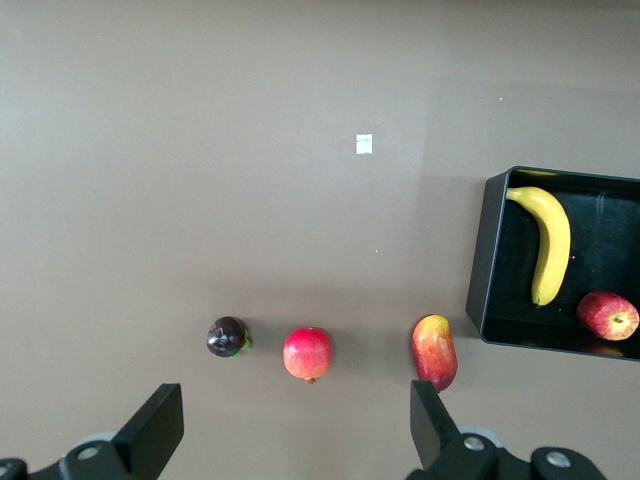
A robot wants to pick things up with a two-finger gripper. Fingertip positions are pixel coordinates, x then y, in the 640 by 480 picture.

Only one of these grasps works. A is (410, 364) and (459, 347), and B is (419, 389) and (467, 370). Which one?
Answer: A

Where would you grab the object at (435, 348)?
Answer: [[406, 354], [459, 346]]

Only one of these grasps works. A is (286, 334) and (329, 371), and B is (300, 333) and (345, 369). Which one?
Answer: A

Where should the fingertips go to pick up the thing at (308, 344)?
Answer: [[280, 345], [335, 358]]

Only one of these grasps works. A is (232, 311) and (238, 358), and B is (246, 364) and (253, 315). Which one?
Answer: A

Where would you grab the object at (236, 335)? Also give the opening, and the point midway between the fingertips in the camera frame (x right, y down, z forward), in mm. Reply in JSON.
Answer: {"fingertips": [[209, 319], [249, 352]], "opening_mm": 83, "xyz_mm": [-151, 147, 622]}

